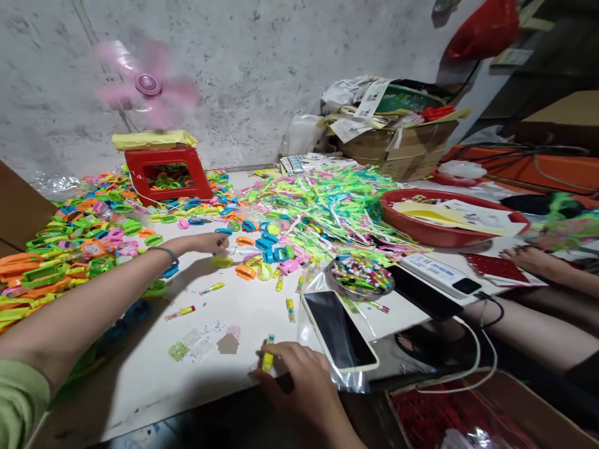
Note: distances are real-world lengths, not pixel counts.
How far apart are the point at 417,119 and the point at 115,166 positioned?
1.46 metres

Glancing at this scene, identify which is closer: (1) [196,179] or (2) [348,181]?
(1) [196,179]

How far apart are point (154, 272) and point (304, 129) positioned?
3.732 feet

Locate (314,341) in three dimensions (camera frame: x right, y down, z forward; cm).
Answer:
(2.1, 28.5, 38.2)

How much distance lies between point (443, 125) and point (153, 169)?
1.33m

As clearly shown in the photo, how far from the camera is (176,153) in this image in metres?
0.61

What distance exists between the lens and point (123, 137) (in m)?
0.53

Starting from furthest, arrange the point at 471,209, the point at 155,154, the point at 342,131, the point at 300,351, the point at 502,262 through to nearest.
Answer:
the point at 342,131
the point at 471,209
the point at 502,262
the point at 155,154
the point at 300,351

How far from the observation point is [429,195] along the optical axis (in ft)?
2.80

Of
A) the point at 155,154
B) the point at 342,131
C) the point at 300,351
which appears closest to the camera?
the point at 300,351

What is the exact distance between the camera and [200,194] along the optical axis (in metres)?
0.75

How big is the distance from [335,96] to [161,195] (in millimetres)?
1041

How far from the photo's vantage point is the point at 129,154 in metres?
0.54

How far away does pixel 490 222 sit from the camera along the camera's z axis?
0.70 meters

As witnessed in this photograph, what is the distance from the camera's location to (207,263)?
494 mm

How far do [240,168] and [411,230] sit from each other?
103.0cm

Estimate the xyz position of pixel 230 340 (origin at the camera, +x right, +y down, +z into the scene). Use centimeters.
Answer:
(-13.2, 29.2, 35.0)

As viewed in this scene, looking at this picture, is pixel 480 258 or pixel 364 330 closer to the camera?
pixel 364 330

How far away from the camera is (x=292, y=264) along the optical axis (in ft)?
1.74

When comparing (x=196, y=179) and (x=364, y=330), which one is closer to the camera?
(x=364, y=330)

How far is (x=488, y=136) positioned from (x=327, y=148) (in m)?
1.44

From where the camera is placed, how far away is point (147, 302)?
35.8cm

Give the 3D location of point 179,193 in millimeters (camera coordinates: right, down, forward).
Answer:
(-503, -177, 713)
